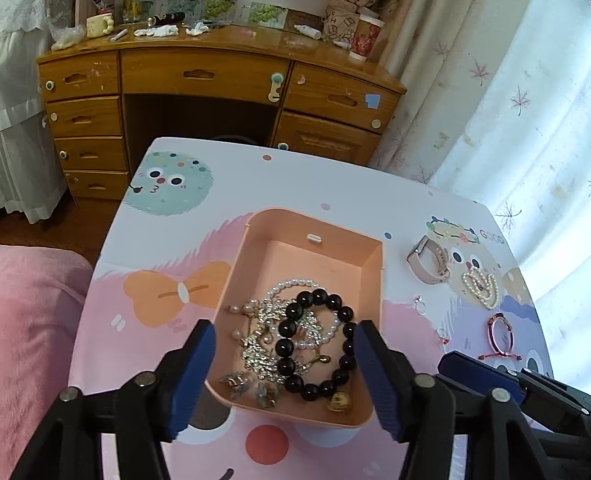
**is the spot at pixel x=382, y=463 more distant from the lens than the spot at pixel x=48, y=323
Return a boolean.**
False

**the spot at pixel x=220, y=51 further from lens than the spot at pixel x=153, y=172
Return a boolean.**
True

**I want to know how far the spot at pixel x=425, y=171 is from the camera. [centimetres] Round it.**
The camera's distance to the spot at pixel x=425, y=171 comes out to 64 cm.

